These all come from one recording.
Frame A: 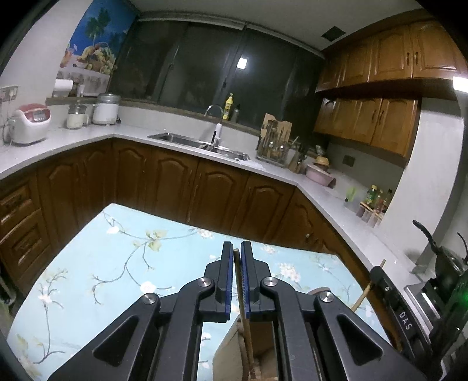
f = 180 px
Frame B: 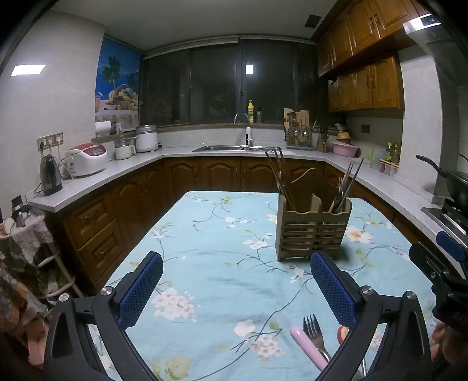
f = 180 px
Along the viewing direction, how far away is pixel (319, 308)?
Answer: 0.24 metres
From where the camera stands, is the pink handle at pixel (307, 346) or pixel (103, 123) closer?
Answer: the pink handle at pixel (307, 346)
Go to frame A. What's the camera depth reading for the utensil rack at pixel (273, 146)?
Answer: 1.51 metres
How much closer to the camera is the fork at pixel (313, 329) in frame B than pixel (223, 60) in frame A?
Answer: 1.25 metres
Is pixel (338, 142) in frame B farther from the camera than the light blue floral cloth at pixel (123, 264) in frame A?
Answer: yes
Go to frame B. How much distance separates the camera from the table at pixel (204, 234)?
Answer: 0.46 metres
